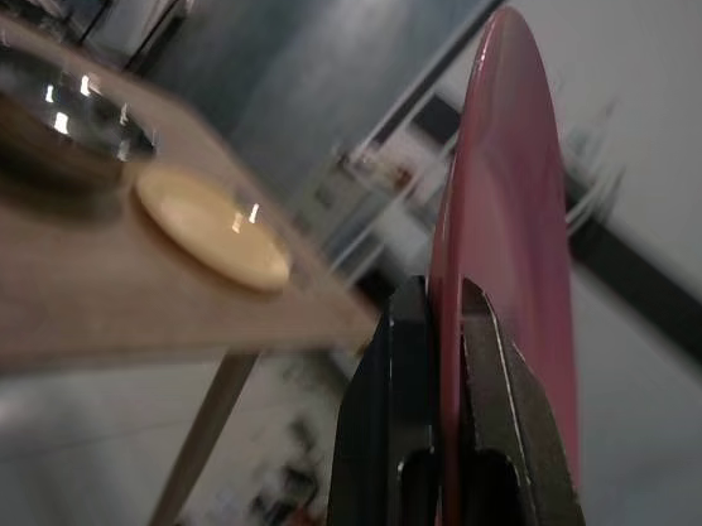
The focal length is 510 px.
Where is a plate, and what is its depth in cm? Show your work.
Pixel: (222, 232)
Edge pixels: (135, 187), (290, 264)
Apparent span = √((290 - 135)² + (264 - 187)²) = 173 px
Real span ≈ 20.4 cm
Distance from the camera = focal length × real span / apparent span = 510 × 20.4 / 173 = 60.1 cm
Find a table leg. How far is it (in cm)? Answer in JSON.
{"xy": [236, 365], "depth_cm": 79.1}
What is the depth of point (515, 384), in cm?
7.4
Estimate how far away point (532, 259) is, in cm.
20.0
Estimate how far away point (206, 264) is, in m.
0.51
